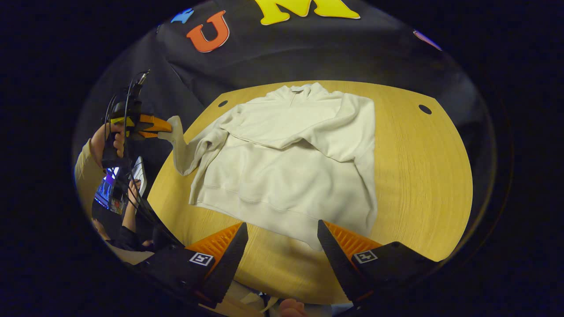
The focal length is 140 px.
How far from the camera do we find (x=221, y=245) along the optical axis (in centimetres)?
8.9

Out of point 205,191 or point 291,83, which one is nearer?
point 205,191

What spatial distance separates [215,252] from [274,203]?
15.3 centimetres

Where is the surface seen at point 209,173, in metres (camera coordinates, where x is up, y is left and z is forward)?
(-0.031, 0.182, 0.313)

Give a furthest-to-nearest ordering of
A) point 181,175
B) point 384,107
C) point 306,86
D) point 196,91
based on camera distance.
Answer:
point 196,91 > point 306,86 > point 181,175 > point 384,107

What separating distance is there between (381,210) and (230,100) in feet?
2.474

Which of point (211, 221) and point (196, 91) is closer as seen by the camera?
point (211, 221)

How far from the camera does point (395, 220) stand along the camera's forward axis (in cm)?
16.1

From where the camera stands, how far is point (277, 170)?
250 millimetres

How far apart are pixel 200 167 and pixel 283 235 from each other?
297 mm

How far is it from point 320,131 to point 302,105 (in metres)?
0.188

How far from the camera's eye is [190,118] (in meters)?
0.830

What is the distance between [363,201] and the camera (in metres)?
0.198

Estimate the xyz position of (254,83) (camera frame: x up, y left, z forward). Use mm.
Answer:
(473, 155, 636)

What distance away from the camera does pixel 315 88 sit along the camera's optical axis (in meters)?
0.439

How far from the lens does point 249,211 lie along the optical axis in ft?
0.794

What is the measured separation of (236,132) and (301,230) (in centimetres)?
34.8

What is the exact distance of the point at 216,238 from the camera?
0.100 meters

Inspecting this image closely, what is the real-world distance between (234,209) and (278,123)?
0.267 metres

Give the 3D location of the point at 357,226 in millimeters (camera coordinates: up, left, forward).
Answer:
(-114, -116, 178)

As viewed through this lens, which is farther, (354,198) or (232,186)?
(232,186)

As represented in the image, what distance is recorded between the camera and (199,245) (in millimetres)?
82

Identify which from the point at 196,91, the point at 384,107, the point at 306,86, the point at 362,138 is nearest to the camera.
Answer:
the point at 362,138
